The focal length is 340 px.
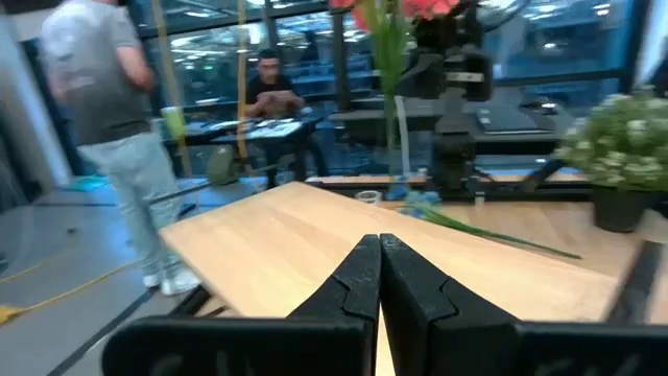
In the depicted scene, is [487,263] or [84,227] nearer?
[487,263]

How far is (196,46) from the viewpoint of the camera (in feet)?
11.358

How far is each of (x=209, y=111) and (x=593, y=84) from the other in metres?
3.691

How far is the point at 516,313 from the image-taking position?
0.210 metres

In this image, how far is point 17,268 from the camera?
232.9 cm

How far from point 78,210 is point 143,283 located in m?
1.935

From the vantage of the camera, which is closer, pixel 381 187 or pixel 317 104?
pixel 381 187

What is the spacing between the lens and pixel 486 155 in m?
0.999

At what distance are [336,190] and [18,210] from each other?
414.5 centimetres

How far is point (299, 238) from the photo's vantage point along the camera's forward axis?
336mm

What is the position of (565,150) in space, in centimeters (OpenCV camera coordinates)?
(39.0, -6.9, 57.2)

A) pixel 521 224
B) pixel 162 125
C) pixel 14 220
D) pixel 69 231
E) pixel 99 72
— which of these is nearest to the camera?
pixel 521 224

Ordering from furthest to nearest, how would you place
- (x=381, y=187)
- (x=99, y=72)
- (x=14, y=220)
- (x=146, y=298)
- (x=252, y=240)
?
(x=14, y=220) → (x=146, y=298) → (x=99, y=72) → (x=381, y=187) → (x=252, y=240)

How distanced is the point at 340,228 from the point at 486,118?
1006 mm

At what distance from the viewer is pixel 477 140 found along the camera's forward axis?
993mm

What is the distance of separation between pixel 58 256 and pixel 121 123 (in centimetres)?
170.0

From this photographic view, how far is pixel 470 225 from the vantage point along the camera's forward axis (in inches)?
25.06

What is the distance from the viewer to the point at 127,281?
205.8 cm

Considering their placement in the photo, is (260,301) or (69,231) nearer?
(260,301)

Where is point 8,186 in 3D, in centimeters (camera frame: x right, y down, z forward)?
(-320.7, -4.6, 326.8)

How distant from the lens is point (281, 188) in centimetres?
48.0

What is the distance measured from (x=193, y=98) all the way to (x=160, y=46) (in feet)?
1.980

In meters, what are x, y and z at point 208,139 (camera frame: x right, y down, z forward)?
(-0.820, -0.329, 2.145)
